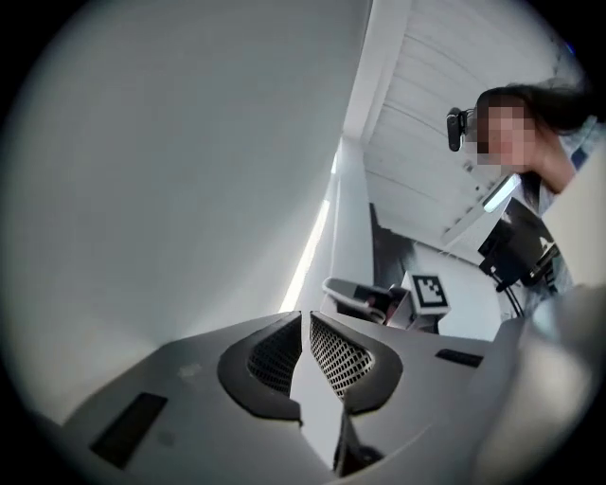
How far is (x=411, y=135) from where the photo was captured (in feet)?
3.439

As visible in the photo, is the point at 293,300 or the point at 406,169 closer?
the point at 293,300

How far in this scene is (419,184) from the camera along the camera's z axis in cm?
140.6

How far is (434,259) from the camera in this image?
1.888 m

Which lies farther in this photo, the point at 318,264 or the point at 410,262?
the point at 410,262

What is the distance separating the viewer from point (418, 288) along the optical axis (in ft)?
0.537

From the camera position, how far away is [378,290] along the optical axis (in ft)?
0.615

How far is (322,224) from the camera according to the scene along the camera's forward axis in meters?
0.420

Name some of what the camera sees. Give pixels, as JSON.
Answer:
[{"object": "blind", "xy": [170, 190]}]

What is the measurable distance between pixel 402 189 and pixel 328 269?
1.829 metres

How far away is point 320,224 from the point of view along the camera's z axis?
16.52 inches

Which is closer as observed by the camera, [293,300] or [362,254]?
[293,300]

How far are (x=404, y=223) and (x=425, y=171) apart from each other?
2.694 ft

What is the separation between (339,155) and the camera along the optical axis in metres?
0.742

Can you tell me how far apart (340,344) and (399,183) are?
1.975 m

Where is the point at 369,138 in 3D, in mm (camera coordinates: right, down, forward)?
(617, -989, 1131)

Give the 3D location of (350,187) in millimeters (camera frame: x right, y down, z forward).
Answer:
(190, -229, 562)

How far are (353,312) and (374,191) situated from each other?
1.864m
